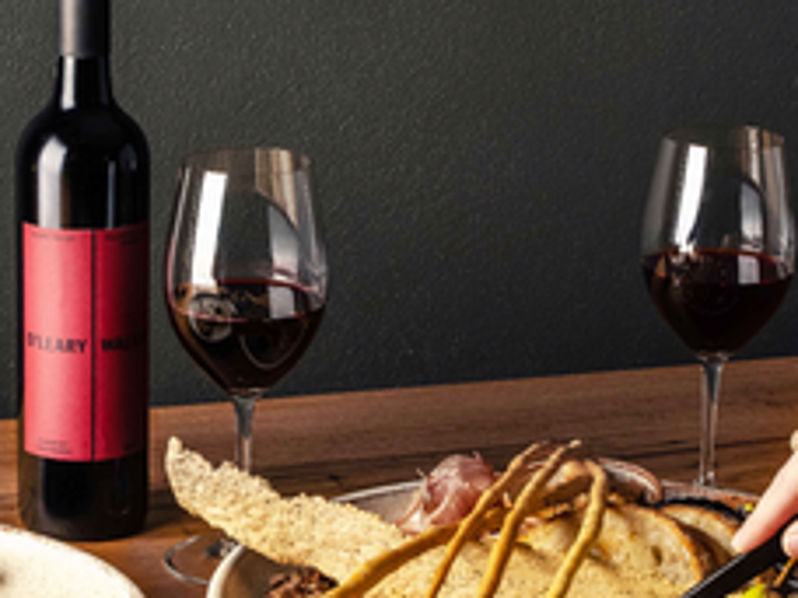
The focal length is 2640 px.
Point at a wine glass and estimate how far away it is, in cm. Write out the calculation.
Location: (243, 288)
Opposite edges: (204, 582), (257, 148)
Size in pixels = √((257 - 204)² + (582 - 148)²) = 437 px
True size ≈ 21.6 cm
Depth = focal length × true size / size in pixels = 2640 × 21.6 / 437 = 130.5 cm
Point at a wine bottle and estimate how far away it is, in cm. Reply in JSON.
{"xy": [82, 281], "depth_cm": 130.1}
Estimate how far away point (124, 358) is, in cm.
132.5
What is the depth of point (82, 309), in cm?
130.8
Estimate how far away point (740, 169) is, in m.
1.341
